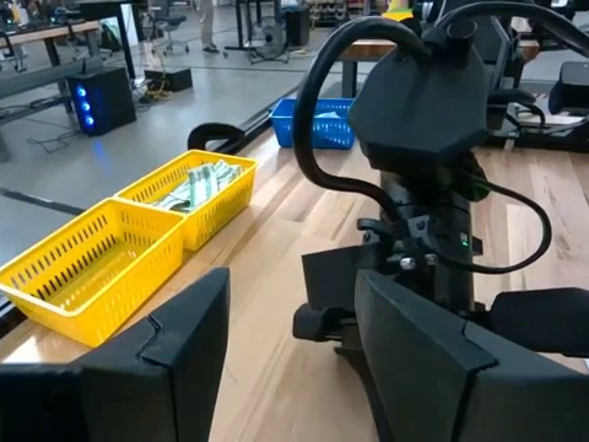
The yellow bin located at (85, 276) is positioned to the gripper's left.
For the fingertips to be even with the yellow bin located at (85, 276), the arm must advance 0.279 metres.
